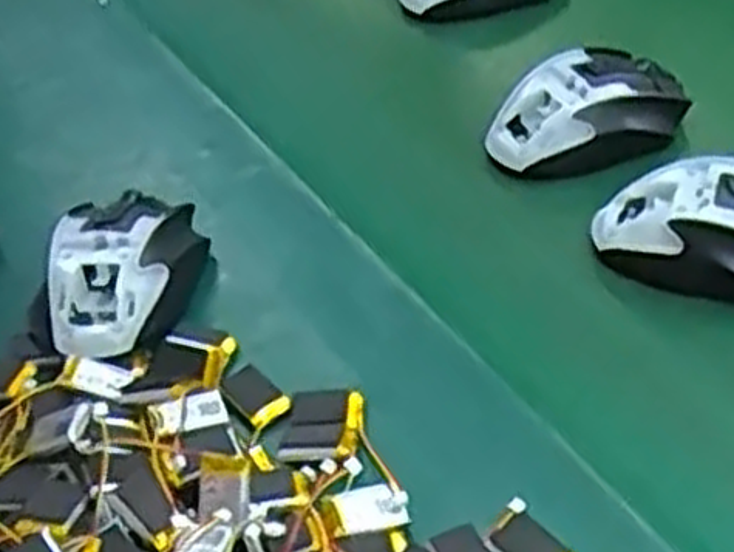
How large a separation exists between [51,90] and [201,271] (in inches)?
8.77

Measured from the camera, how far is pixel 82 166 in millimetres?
657

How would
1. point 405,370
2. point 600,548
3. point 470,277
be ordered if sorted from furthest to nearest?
point 470,277 → point 405,370 → point 600,548

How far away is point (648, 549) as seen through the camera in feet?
1.42

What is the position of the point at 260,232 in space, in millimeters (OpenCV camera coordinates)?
(-57, -23, 598)

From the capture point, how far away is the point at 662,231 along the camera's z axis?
1.769ft

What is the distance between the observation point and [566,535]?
437 millimetres

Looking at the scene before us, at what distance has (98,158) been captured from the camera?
658mm

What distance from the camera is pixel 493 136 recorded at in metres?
0.63

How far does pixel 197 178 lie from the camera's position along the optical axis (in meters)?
0.64

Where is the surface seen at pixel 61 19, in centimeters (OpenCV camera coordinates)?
(-23.6, -19.8, 85.6)

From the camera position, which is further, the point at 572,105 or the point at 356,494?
the point at 572,105

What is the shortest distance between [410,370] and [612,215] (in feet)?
0.48

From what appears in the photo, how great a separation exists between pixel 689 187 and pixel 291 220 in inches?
7.98

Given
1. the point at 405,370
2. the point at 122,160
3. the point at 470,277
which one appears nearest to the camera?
the point at 405,370

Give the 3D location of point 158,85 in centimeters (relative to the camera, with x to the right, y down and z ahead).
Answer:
(-12.9, -11.7, 68.5)

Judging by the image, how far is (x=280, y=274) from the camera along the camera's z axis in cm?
56.5

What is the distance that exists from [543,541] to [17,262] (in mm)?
325

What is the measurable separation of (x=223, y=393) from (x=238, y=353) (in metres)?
0.03

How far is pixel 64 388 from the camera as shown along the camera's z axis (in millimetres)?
507

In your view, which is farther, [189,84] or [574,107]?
[189,84]

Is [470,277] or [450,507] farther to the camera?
[470,277]

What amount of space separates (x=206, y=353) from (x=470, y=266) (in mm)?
156
